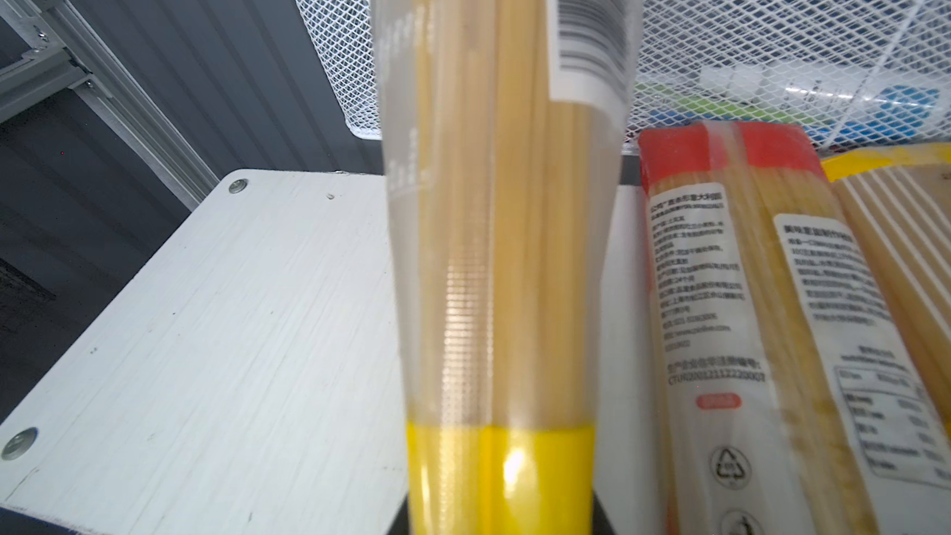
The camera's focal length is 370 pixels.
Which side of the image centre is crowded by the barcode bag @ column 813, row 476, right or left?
Right.
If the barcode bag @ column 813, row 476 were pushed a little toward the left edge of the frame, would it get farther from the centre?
No.
